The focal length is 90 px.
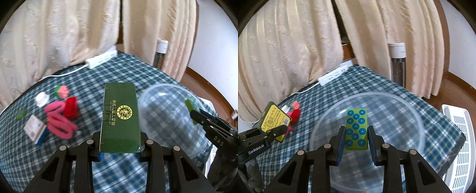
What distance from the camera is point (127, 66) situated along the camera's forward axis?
0.40 meters

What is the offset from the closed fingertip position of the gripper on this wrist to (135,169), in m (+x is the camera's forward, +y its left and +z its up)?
(0.008, -0.033, -0.102)

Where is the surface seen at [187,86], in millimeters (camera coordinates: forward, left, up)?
(1522, -1455, 292)

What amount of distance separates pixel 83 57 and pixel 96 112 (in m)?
0.31

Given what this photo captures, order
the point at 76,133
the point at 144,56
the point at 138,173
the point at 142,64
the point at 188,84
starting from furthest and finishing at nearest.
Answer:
the point at 188,84 > the point at 144,56 > the point at 142,64 > the point at 76,133 > the point at 138,173

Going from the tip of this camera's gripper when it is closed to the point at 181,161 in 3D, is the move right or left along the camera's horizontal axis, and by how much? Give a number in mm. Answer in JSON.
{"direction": "right", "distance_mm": 51}

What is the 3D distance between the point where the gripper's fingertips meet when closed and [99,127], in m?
0.09

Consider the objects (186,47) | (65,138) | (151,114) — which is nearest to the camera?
(65,138)

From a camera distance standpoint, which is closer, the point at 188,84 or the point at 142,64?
the point at 142,64

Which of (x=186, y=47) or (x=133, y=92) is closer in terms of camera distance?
(x=133, y=92)

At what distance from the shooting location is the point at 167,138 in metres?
0.18

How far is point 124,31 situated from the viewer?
42.2 cm

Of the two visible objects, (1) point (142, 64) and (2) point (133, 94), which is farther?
(1) point (142, 64)

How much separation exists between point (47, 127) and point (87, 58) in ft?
1.10

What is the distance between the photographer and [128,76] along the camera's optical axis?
34.1 cm

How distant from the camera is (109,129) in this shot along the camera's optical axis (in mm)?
75

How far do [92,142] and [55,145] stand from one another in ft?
0.57

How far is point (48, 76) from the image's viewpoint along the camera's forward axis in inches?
14.69

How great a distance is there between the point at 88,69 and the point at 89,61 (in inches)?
1.62

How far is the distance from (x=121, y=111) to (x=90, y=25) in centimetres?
47.9

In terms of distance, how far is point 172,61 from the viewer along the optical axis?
3.031ft

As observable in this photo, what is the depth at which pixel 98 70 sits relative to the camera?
14.97 inches

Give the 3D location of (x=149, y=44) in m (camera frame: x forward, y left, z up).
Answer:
(0.463, -0.190, 0.344)

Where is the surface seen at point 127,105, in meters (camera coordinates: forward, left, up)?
(0.086, -0.008, -0.005)

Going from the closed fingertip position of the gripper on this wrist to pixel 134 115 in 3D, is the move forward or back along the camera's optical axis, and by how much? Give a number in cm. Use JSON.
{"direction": "back", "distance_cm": 4.9}

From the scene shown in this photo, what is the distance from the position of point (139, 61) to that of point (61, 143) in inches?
18.39

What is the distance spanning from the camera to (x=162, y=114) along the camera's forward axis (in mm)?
224
